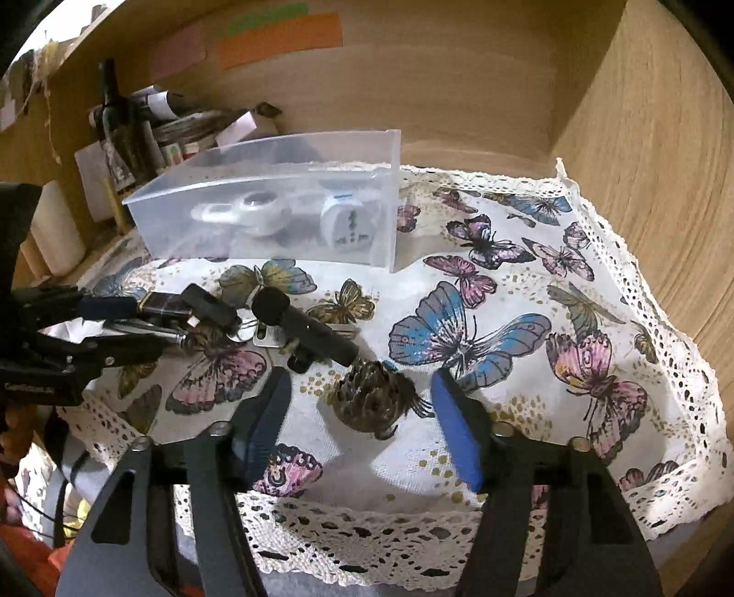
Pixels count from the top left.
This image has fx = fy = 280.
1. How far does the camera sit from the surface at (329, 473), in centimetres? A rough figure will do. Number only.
10
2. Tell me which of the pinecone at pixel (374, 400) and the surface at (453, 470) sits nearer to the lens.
surface at (453, 470)
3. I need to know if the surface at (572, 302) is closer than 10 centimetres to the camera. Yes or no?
No.
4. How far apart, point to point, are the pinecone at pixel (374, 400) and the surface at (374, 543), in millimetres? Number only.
65
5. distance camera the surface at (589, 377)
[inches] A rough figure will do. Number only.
5
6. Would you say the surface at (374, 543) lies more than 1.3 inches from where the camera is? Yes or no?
Yes.
